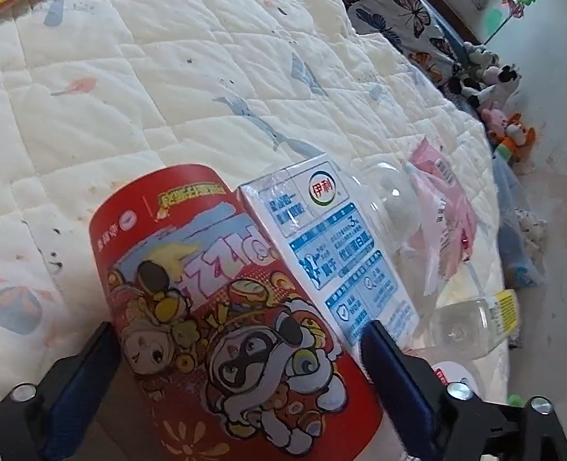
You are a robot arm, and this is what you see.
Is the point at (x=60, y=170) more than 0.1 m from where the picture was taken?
Yes
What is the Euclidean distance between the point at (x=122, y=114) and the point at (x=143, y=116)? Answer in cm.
1.2
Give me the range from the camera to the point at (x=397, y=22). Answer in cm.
116.6
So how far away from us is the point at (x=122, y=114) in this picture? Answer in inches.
6.3
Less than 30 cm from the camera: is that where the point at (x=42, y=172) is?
Yes
